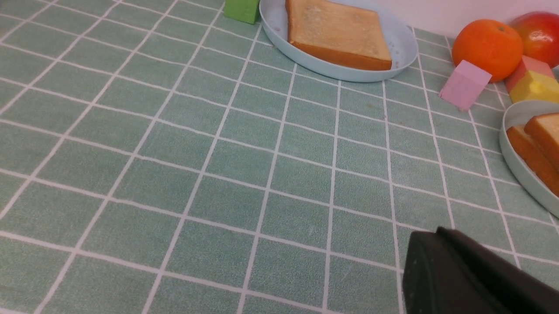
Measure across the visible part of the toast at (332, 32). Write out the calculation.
Actual size ≈ 11.3 cm
Edges: (287, 22), (387, 45)
Size in pixels = √((387 − 287)² + (45 − 22)²) = 103 px
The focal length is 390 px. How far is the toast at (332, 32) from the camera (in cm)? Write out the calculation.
Depth = focal length × actual size ÷ size in pixels = 390 × 11.3 ÷ 103 = 42.8 cm
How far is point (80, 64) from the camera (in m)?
0.329
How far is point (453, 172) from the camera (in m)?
0.349
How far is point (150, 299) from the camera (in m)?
0.207
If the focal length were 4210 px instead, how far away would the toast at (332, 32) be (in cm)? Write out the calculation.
Depth = focal length × actual size ÷ size in pixels = 4210 × 11.3 ÷ 103 = 461.9 cm
